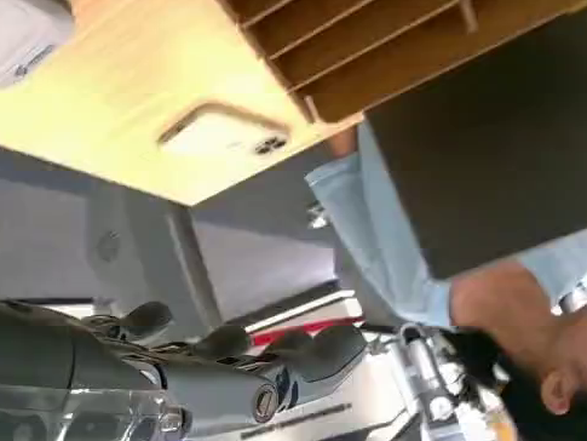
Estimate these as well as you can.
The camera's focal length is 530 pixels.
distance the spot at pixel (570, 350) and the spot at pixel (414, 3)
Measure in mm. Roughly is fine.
Approx. 703 millimeters.

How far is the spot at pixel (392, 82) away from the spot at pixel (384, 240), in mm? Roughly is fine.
Approx. 664 millimeters.

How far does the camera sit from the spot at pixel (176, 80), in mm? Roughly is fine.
Approx. 461 millimeters.

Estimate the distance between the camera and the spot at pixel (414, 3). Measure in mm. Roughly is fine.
Approx. 280 millimeters.

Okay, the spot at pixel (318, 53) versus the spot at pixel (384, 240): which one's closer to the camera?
The spot at pixel (318, 53).

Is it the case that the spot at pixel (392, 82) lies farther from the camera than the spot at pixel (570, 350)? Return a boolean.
False

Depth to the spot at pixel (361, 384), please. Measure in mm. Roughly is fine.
Approx. 6069 millimeters.

